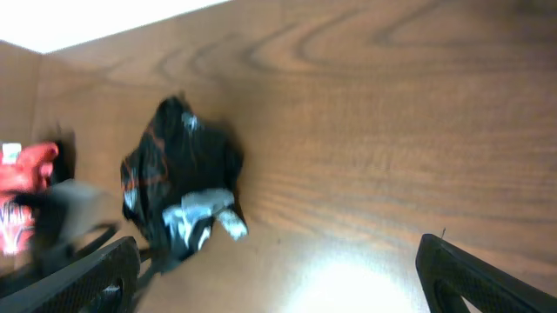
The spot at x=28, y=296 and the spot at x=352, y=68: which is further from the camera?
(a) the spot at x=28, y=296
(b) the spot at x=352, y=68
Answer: (b)
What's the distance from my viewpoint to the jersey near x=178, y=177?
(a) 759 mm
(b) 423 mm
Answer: (b)
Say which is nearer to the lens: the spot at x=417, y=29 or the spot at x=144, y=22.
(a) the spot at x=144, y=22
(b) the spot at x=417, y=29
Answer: (b)
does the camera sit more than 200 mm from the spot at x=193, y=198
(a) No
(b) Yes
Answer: (b)
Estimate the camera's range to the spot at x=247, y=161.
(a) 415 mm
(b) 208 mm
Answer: (a)
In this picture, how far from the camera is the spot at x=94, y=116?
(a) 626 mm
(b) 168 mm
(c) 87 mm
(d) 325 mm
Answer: (a)
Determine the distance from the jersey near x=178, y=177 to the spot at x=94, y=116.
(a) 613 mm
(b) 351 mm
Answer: (b)
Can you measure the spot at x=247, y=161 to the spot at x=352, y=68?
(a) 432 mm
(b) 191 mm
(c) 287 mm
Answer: (b)
